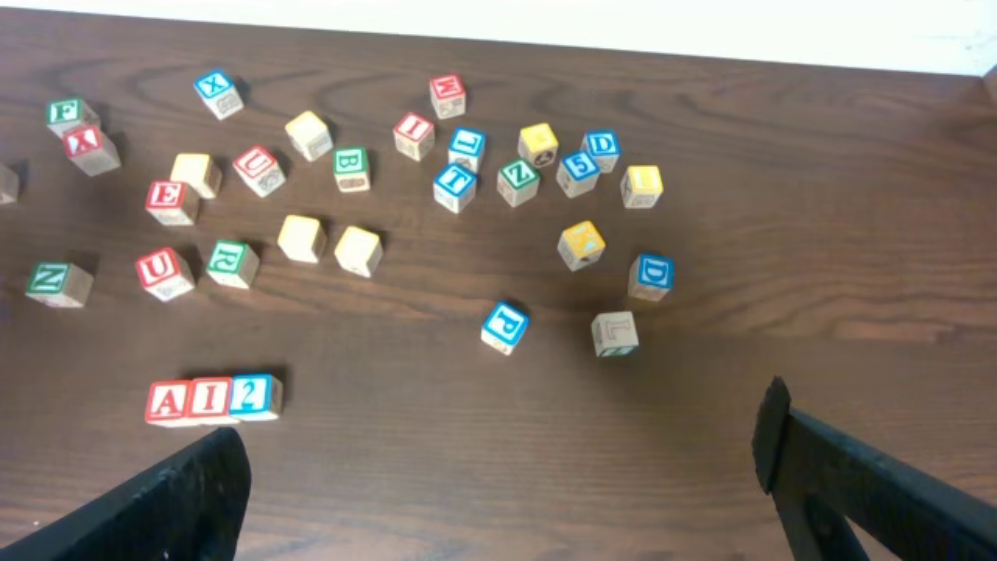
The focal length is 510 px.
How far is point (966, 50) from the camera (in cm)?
59.5
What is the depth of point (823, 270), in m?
0.500
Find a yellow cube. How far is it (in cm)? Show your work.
Pixel: (302, 239)
Endpoints: (281, 231), (323, 245)
Size in pixels = √((323 − 281)² + (245 − 231)²) = 44 px
True size ≈ 3.8 cm
Distance = focal length × true size ÷ size in pixels = 510 × 3.8 ÷ 44 = 44.0 cm
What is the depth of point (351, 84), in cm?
55.8
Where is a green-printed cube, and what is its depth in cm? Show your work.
Pixel: (234, 264)
Endpoints: (228, 285), (239, 242)
Size in pixels = √((239 − 228)² + (285 − 242)²) = 44 px
True size ≈ 4.0 cm
Distance = focal length × true size ÷ size in pixels = 510 × 4.0 ÷ 44 = 46.4 cm
